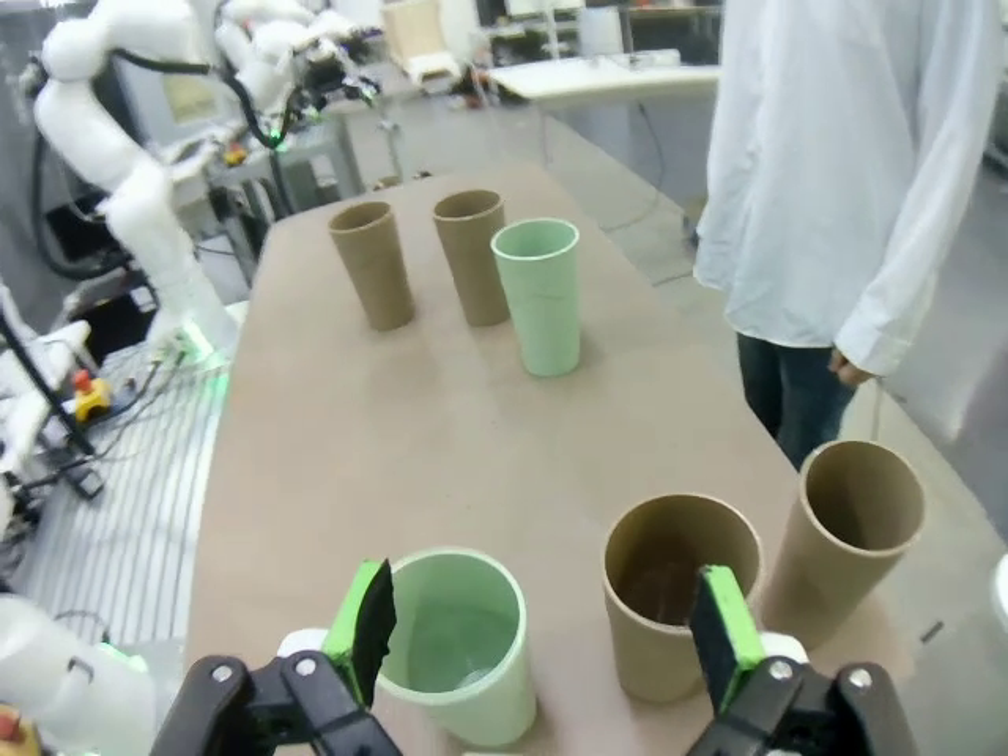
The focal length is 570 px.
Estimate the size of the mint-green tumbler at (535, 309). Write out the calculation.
Actual span: about 17.5 cm
Edge pixels: (535, 219), (535, 375)
Apparent span = 375 - 219 = 156 px
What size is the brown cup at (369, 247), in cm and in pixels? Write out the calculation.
Actual span: about 17.8 cm
Edge pixels: (355, 204), (396, 327)
Apparent span = sqrt((396 - 355)^2 + (327 - 204)^2) = 130 px
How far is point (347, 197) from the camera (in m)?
2.540
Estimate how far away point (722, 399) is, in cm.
57.6
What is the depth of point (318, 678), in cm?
8.3
